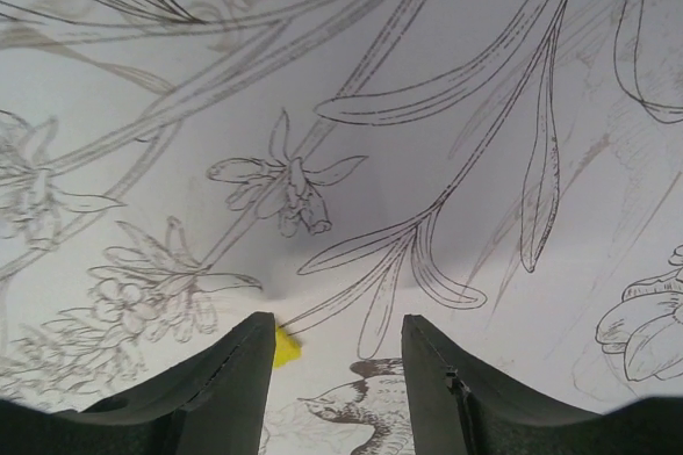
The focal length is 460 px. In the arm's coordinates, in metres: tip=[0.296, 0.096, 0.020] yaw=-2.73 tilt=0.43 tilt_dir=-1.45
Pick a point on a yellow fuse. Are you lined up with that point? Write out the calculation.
Yellow fuse: at (288, 347)
Going straight down, the gripper lands at: (324, 302)
Error right in the picture ≈ -0.013 m
Error up in the picture ≈ -0.019 m
Picture right, in the arm's axes = (cos(yaw), sin(yaw)) = (cos(-2.73), sin(-2.73)) = (-0.916, -0.400)
Picture up, in the arm's axes = (-sin(yaw), cos(yaw)) = (0.400, -0.916)
Move = error right · picture right + error up · picture up = -0.013 · (-0.916, -0.400) + (-0.019) · (0.400, -0.916) = (0.004, 0.023) m
Goal = tip + move = (0.296, 0.096) + (0.004, 0.023) = (0.300, 0.119) m
Distance to move = √(0.004² + 0.023²) = 0.023 m
Lined up (within 0.02 m)? 0.023 ≥ 0.02, so no
